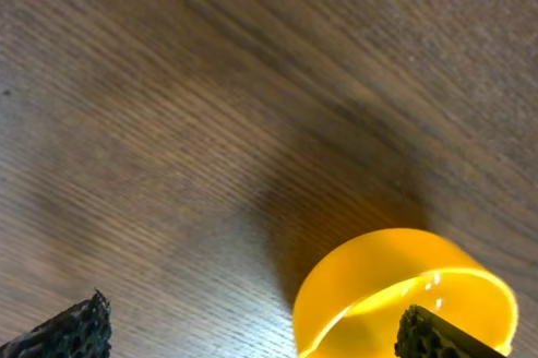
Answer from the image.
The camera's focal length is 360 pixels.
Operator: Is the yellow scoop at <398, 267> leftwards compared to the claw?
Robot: No.
